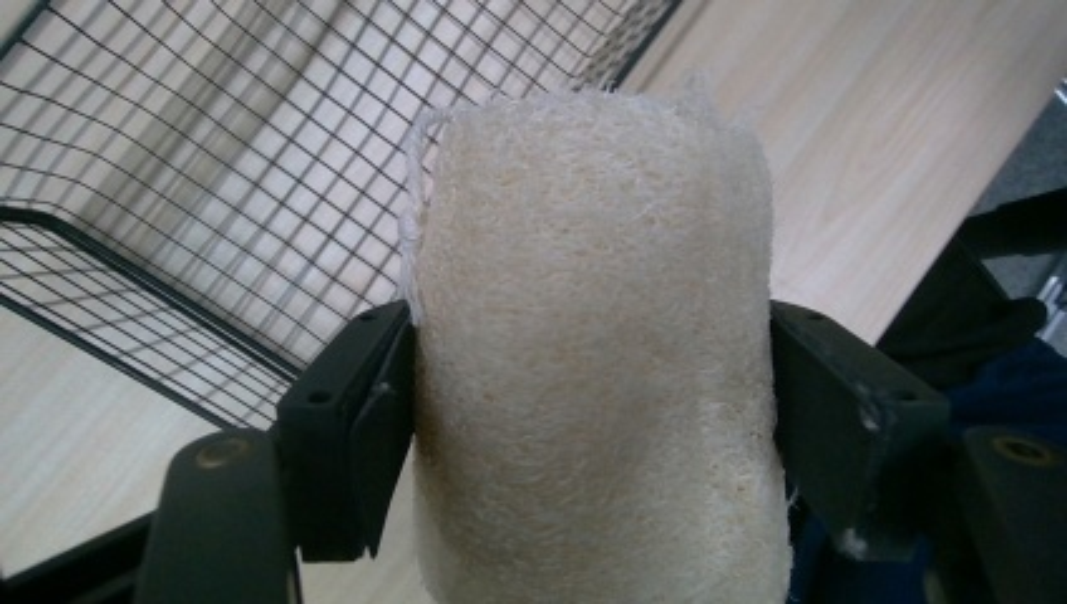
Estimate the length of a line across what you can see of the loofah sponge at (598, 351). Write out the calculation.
Real span: about 5.5 cm
Endpoints: (422, 359), (769, 344)
Apparent span = sqrt((769 - 422)^2 + (359 - 344)^2) = 347 px
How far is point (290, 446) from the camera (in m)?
0.065
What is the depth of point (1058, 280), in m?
1.075
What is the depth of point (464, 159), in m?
0.084
